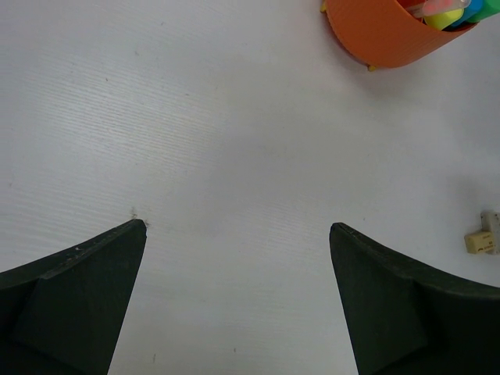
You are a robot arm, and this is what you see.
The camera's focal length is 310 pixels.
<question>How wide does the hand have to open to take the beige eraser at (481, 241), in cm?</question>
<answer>Roughly 2.5 cm</answer>
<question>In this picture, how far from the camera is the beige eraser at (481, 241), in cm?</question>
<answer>Roughly 37.3 cm</answer>
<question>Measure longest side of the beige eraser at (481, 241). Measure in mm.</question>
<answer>Roughly 37 mm</answer>
